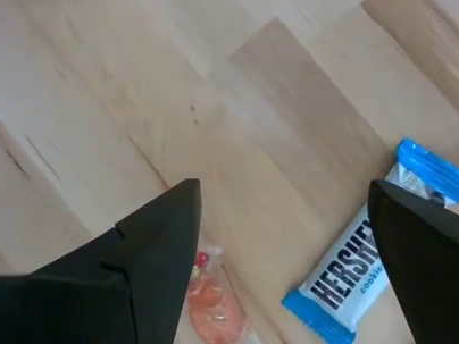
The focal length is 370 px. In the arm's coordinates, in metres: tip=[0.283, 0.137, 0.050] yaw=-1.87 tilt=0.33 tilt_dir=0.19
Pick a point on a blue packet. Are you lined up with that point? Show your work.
Blue packet: pixel (331, 302)
Where the gripper would land: (304, 170)
Offset right in the picture ≈ 0.013 m
Offset up in the picture ≈ -0.056 m
Picture right, in the arm's axes = (cos(yaw), sin(yaw)) = (cos(-1.87), sin(-1.87)) = (-0.295, -0.956)
Picture up, in the arm's axes = (-sin(yaw), cos(yaw)) = (0.956, -0.295)
Move = offset right × picture right + offset up × picture up = 0.013 × (-0.295, -0.956) + (-0.056) × (0.956, -0.295) = (-0.057, 0.004) m
New position = tip + move = (0.283, 0.137) + (-0.057, 0.004) = (0.226, 0.141) m
Length of the move = √((-0.057)² + 0.004²) = 0.057 m
Lined up (within 0.02 m)? 0.057 ≥ 0.02, so no
